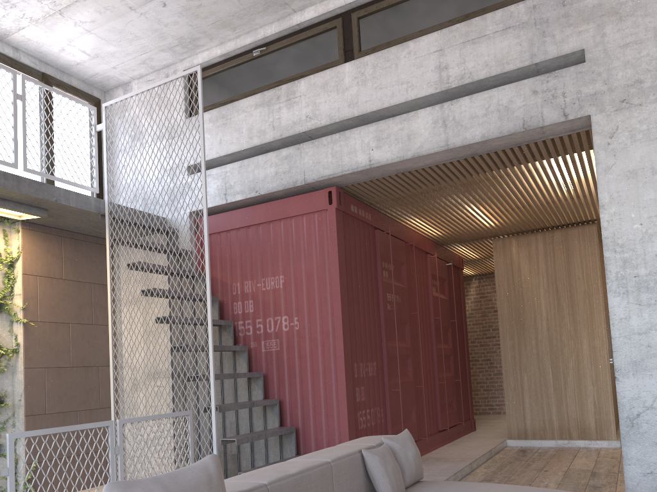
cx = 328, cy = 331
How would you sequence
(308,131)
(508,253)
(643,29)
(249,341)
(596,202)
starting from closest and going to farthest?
(643,29) < (308,131) < (249,341) < (596,202) < (508,253)

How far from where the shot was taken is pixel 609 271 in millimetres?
4463

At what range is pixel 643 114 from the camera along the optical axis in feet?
14.4

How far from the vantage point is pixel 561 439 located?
8191mm

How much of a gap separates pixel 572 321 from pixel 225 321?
16.7ft

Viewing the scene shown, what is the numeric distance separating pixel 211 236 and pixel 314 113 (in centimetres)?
185

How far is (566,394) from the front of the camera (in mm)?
8194

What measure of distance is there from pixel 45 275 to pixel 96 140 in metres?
1.58

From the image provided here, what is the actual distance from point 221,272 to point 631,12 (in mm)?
4578

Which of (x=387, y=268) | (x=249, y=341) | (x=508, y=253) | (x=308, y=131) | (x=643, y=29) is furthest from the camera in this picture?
(x=508, y=253)

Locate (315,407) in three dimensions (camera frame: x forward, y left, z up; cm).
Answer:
(585, 14, -80)

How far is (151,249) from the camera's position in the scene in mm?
6274

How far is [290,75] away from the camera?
6129 mm

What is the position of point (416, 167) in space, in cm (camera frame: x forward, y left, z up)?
(556, -87, 162)

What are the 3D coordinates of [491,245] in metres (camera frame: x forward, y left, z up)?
(9.48, -2.74, 1.45)

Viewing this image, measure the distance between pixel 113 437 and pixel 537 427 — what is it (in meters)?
6.26

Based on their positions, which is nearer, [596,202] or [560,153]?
[560,153]

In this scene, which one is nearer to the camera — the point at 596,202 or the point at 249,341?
the point at 249,341

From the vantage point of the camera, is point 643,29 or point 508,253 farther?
point 508,253

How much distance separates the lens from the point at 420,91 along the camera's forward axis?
529 cm

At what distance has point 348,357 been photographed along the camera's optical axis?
5.78 meters

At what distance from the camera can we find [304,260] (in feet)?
19.6

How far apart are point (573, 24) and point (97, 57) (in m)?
5.19
